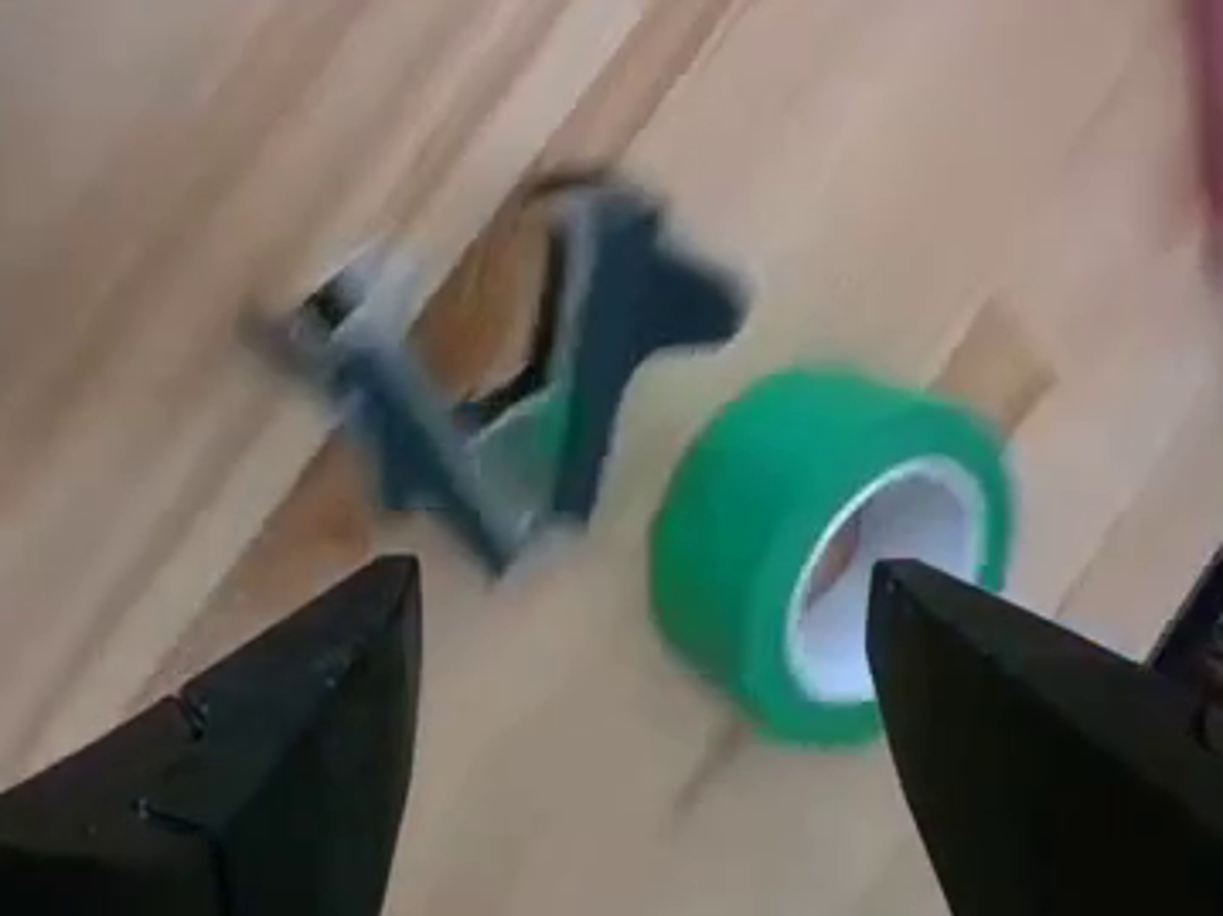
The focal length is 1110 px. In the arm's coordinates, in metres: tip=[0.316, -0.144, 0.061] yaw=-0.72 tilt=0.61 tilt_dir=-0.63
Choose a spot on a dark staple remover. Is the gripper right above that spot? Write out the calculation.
Dark staple remover: pixel (516, 396)
Where the gripper would land: (447, 502)
Error right in the image: about 0.010 m
Error up in the image: about 0.013 m
Image right, in the arm's axes = (cos(yaw), sin(yaw)) = (cos(-0.72), sin(-0.72)) = (0.752, -0.659)
Image up, in the arm's axes = (-sin(yaw), cos(yaw)) = (0.659, 0.752)
Move = error right * image right + error up * image up = 0.010 * (0.752, -0.659) + 0.013 * (0.659, 0.752) = (0.016, 0.003) m
Target = tip + move = (0.316, -0.144) + (0.016, 0.003) = (0.332, -0.141) m
Distance to move = sqrt(0.016^2 + 0.003^2) = 0.016 m
Lined up (within 0.02 m)? 0.016 < 0.02, so yes
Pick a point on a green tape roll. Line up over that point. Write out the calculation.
Green tape roll: pixel (829, 543)
Where the gripper would land: (447, 502)
Error right in the image: about 0.067 m
Error up in the image: about -0.021 m
Image right, in the arm's axes = (cos(yaw), sin(yaw)) = (cos(-0.72), sin(-0.72)) = (0.752, -0.659)
Image up, in the arm's axes = (-sin(yaw), cos(yaw)) = (0.659, 0.752)
Move = error right * image right + error up * image up = 0.067 * (0.752, -0.659) + (-0.021) * (0.659, 0.752) = (0.037, -0.060) m
Target = tip + move = (0.316, -0.144) + (0.037, -0.060) = (0.353, -0.204) m
Distance to move = sqrt(0.037^2 + (-0.060)^2) = 0.070 m
Lined up to begin with (within 0.02 m)? 0.070 >= 0.02, so no
